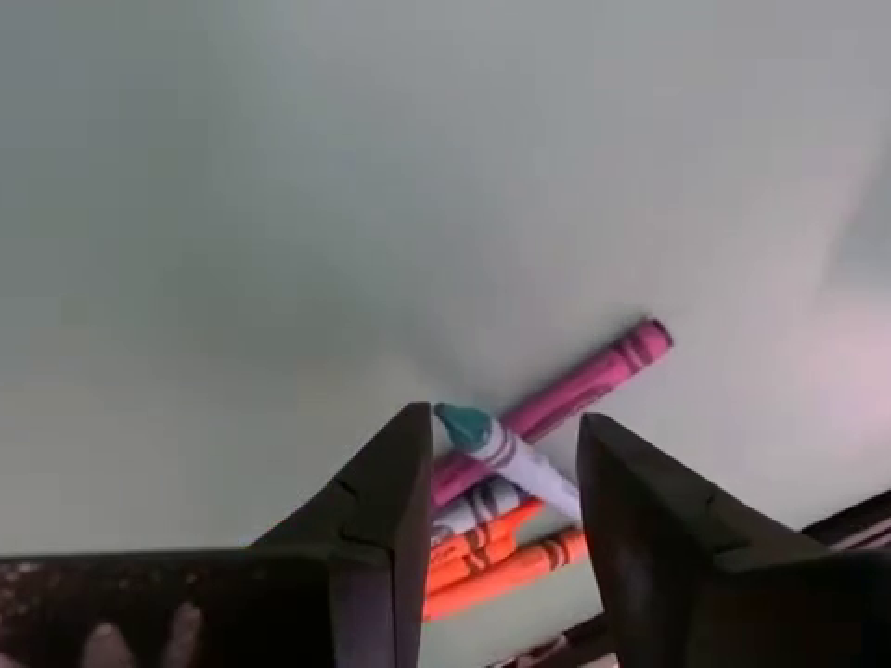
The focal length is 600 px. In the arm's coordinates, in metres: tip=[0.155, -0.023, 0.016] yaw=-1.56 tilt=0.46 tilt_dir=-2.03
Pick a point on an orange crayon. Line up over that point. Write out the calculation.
Orange crayon: at (559, 550)
Going straight down, the gripper lands at: (455, 364)
Error right in the picture ≈ 0.031 m
Error up in the picture ≈ -0.070 m
Picture right, in the arm's axes = (cos(yaw), sin(yaw)) = (cos(-1.56), sin(-1.56)) = (0.011, -1.000)
Picture up, in the arm's axes = (-sin(yaw), cos(yaw)) = (1.000, 0.011)
Move = error right × picture right + error up × picture up = 0.031 × (0.011, -1.000) + (-0.070) × (1.000, 0.011) = (-0.070, -0.032) m
New position = tip + move = (0.155, -0.023) + (-0.070, -0.032) = (0.085, -0.055) m
Length of the move = √((-0.070)² + (-0.032)²) = 0.077 m
Lined up before moving (within 0.02 m)? 0.077 ≥ 0.02, so no
